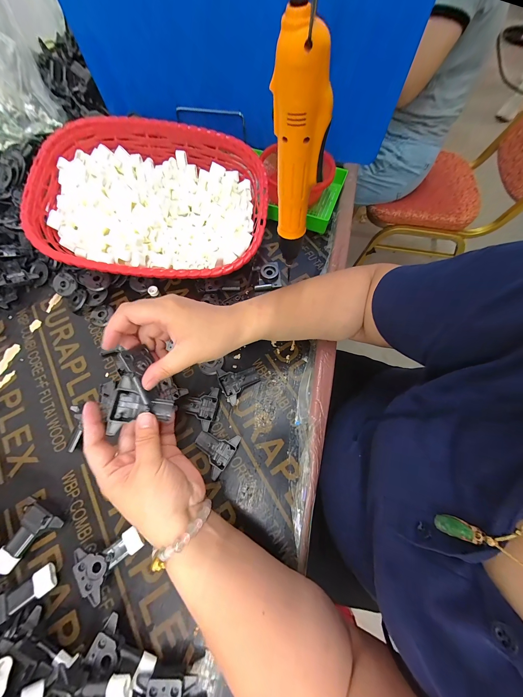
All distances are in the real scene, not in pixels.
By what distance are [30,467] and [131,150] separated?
20.81 inches

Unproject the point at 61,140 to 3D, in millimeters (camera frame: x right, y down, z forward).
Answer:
(-317, -329, 390)

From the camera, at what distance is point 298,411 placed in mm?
358

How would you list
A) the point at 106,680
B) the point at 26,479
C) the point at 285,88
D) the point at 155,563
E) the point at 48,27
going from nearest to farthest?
the point at 285,88 < the point at 155,563 < the point at 106,680 < the point at 26,479 < the point at 48,27

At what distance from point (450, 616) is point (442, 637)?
0.015 meters

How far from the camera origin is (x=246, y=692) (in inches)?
7.87

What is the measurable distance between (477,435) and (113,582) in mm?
405

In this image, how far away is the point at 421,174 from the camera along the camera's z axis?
817 mm

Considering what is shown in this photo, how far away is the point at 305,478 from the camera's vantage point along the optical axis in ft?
1.070

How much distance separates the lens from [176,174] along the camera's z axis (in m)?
0.441

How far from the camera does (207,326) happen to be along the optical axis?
25.8cm

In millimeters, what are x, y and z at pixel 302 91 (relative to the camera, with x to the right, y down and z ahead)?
(29, -182, 175)

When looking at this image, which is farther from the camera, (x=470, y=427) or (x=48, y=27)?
(x=48, y=27)

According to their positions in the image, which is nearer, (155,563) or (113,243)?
(155,563)

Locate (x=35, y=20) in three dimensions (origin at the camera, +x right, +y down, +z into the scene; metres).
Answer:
(-0.603, -0.877, 0.659)

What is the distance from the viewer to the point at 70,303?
1.383 ft

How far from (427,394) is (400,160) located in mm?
884

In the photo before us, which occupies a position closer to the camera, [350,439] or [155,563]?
[155,563]

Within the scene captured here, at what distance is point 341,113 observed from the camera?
0.447 metres

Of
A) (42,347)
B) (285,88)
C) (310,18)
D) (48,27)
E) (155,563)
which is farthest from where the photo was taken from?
(48,27)

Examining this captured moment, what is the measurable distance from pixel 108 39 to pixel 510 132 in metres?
1.223

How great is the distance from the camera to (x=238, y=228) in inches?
16.01

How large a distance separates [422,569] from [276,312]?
25.6cm
